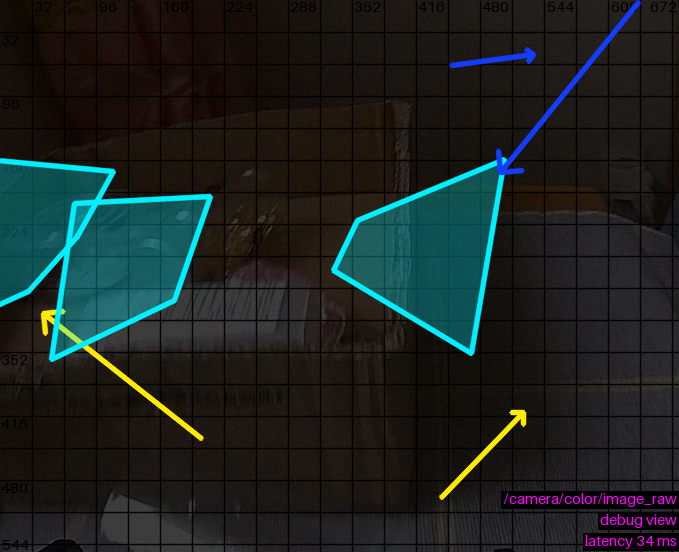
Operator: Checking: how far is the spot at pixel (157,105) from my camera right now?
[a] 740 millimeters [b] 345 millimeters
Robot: [a]
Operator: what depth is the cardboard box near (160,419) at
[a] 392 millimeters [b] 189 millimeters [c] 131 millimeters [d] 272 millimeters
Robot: [b]
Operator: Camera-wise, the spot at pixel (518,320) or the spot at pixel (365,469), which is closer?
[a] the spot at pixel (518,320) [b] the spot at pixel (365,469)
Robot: [b]
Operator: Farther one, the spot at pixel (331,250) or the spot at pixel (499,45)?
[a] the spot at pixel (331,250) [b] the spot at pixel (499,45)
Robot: [b]
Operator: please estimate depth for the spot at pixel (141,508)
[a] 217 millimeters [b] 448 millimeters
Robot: [a]
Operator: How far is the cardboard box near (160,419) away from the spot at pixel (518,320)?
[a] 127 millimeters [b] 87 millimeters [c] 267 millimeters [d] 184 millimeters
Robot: [d]
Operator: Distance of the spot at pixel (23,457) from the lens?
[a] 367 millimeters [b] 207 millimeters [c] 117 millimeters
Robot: [b]
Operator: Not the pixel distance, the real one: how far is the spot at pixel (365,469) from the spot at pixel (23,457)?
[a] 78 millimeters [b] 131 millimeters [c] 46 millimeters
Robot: [b]
